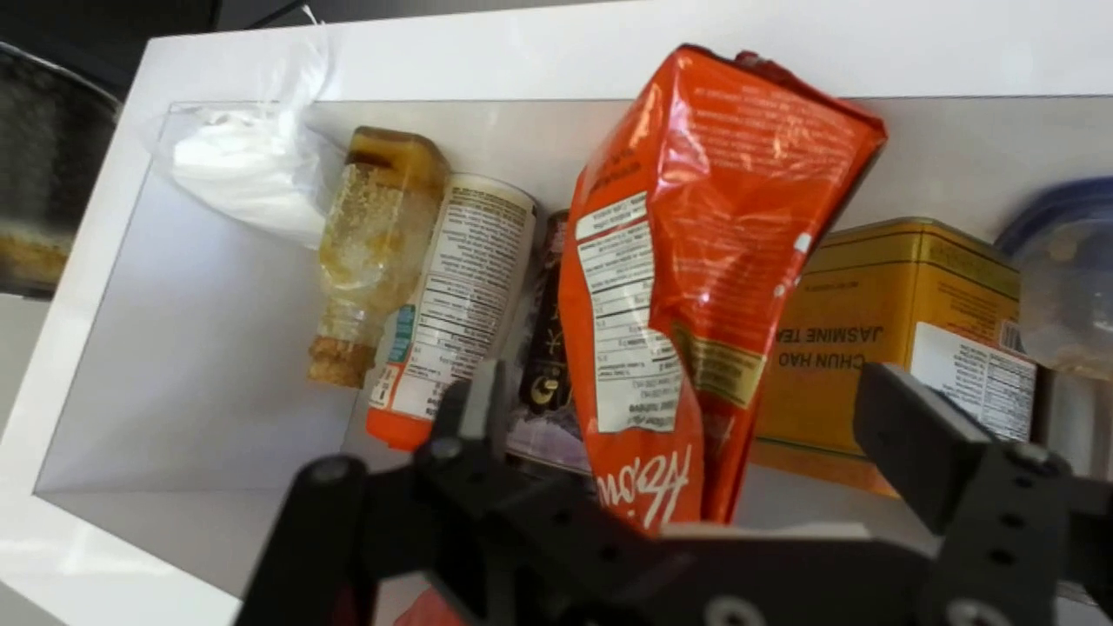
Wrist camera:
The width across the white canister works out to 5.1 cm.
Measured from the camera, the white canister is 32.2 cm away.
The z-distance from the camera to the jasmine tea tin is 27.1 cm.
The image puts the corked bottle at a depth of 29.4 cm.
